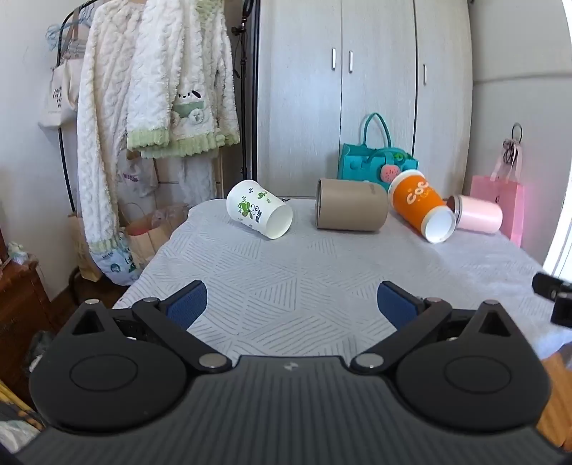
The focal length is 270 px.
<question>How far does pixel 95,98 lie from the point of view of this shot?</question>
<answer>636 mm.</answer>
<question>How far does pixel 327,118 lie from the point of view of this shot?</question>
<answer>1024 mm.</answer>
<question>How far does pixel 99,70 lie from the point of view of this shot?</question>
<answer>602 mm.</answer>
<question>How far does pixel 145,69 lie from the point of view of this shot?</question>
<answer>535 mm.</answer>
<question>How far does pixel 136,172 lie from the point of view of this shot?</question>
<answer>1097 mm.</answer>
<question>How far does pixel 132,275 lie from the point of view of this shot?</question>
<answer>1002 mm.</answer>
